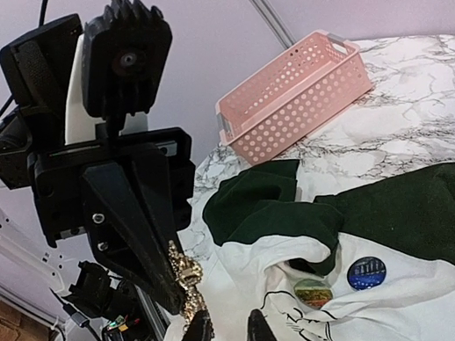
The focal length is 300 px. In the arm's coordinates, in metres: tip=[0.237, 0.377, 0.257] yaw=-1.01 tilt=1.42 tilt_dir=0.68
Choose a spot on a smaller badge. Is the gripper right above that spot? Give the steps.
Smaller badge: pixel (312, 292)
Spot straight below the gripper: below the picture
Gap right in the picture ≈ -0.042 m
Gap up in the picture ≈ 0.114 m
Picture right, in the arm's axes = (cos(yaw), sin(yaw)) = (cos(-1.01), sin(-1.01)) = (0.532, -0.847)
Picture up, in the arm's axes = (-sin(yaw), cos(yaw)) = (0.847, 0.532)
Move = gap right · picture right + gap up · picture up = -0.042 · (0.532, -0.847) + 0.114 · (0.847, 0.532) = (0.074, 0.096) m
Target = tip + move = (0.237, 0.377) + (0.074, 0.096) = (0.311, 0.473) m
Length of the move = √(0.074² + 0.096²) = 0.121 m
Lined up (within 0.02 m)? 0.121 ≥ 0.02, so no
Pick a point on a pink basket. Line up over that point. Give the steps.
Pink basket: pixel (280, 119)
Spot straight below the gripper: below the picture
Gap right in the picture ≈ -0.006 m
Gap up in the picture ≈ 0.404 m
Picture right, in the arm's axes = (cos(yaw), sin(yaw)) = (cos(-1.01), sin(-1.01)) = (0.532, -0.847)
Picture up, in the arm's axes = (-sin(yaw), cos(yaw)) = (0.847, 0.532)
Move = gap right · picture right + gap up · picture up = -0.006 · (0.532, -0.847) + 0.404 · (0.847, 0.532) = (0.339, 0.220) m
Target = tip + move = (0.237, 0.377) + (0.339, 0.220) = (0.576, 0.597) m
Length of the move = √(0.339² + 0.220²) = 0.404 m
Lined up to begin with (within 0.02 m)? 0.404 ≥ 0.02, so no
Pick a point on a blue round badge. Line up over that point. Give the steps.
Blue round badge: pixel (368, 272)
Spot straight below the gripper: below the picture
Gap right in the picture ≈ 0.020 m
Gap up in the picture ≈ 0.118 m
Picture right, in the arm's axes = (cos(yaw), sin(yaw)) = (cos(-1.01), sin(-1.01)) = (0.532, -0.847)
Picture up, in the arm's axes = (-sin(yaw), cos(yaw)) = (0.847, 0.532)
Move = gap right · picture right + gap up · picture up = 0.020 · (0.532, -0.847) + 0.118 · (0.847, 0.532) = (0.111, 0.046) m
Target = tip + move = (0.237, 0.377) + (0.111, 0.046) = (0.348, 0.423) m
Length of the move = √(0.111² + 0.046²) = 0.120 m
Lined up to begin with (within 0.02 m)? 0.120 ≥ 0.02, so no
